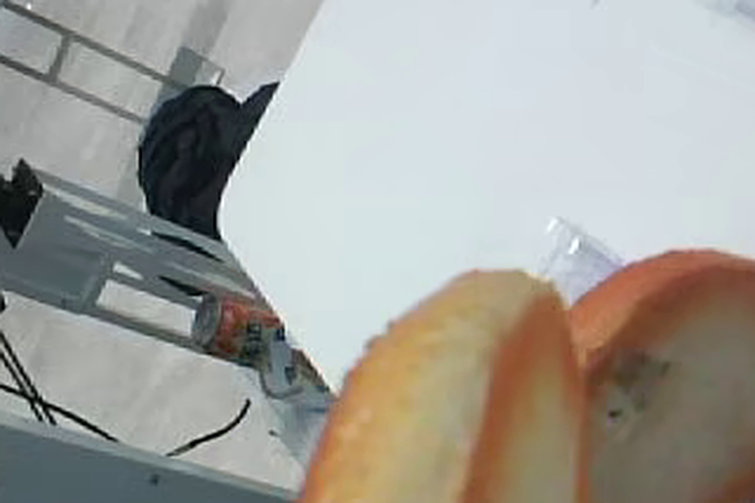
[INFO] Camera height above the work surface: 31cm
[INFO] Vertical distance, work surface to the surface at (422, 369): 23cm
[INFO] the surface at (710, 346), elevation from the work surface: 7cm
